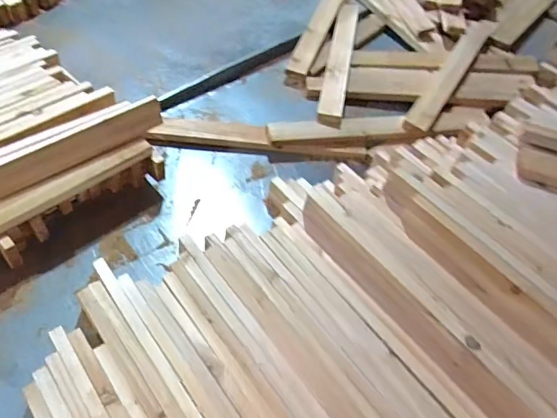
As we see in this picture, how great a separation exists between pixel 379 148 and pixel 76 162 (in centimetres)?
57.2

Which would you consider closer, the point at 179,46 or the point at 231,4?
the point at 179,46

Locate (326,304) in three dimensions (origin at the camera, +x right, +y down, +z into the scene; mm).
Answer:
(68, 141, 658)

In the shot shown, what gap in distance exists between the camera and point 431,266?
673mm

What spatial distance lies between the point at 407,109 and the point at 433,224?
15.52 inches

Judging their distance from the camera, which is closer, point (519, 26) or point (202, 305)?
point (202, 305)

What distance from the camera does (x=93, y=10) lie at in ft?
3.68

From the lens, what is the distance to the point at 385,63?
1.14m

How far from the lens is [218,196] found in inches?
31.77

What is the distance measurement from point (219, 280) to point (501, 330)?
386 millimetres

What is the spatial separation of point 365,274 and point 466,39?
789mm

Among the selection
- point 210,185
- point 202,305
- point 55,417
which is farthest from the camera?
point 210,185

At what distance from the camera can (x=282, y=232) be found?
735 millimetres

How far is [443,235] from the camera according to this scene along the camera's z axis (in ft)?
2.20

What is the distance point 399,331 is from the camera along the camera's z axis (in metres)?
0.65

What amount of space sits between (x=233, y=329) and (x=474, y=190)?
42.3 cm

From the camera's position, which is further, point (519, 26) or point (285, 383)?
point (519, 26)

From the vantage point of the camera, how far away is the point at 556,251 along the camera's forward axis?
66.6 centimetres

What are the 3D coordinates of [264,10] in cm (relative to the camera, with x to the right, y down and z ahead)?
(-4.5, -55.8, 124.5)

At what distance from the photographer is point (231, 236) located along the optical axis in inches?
27.62

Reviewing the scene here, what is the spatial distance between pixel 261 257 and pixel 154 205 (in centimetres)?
22.7

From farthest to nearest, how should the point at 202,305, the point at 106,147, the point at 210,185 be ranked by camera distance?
the point at 210,185 > the point at 106,147 > the point at 202,305

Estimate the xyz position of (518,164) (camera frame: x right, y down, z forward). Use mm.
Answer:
(375, -70, 758)
